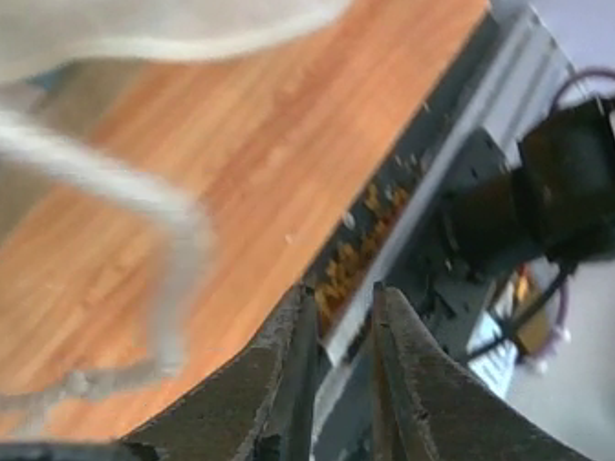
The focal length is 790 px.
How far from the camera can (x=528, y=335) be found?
550mm

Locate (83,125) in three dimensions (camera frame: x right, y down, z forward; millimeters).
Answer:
(-66, -31, 236)

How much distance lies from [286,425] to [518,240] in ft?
1.381

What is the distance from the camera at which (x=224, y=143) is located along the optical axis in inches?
16.85

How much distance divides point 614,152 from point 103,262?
267 millimetres

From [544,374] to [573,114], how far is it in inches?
8.11

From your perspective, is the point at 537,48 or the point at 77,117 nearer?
the point at 77,117

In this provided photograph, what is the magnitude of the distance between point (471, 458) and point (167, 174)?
0.338 meters

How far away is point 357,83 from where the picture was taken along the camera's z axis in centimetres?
52.3

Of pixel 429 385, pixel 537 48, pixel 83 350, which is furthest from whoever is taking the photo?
pixel 537 48

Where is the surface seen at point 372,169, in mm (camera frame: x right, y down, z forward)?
(42, -39, 505)

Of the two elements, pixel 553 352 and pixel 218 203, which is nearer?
pixel 218 203

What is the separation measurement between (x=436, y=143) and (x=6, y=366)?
350 mm

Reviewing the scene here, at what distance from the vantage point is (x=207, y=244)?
398 mm

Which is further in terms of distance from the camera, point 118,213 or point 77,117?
point 118,213

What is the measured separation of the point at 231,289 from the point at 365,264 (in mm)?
115

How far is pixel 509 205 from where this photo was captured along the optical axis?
18.87 inches

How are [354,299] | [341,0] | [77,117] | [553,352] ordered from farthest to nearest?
[553,352], [354,299], [341,0], [77,117]

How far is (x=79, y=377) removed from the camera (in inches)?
12.85

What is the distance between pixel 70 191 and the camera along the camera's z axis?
0.359 m

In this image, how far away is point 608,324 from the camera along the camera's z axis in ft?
2.101

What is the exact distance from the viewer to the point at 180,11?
0.828 ft

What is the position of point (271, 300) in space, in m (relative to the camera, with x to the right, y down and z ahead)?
(-0.018, 0.037, 0.416)
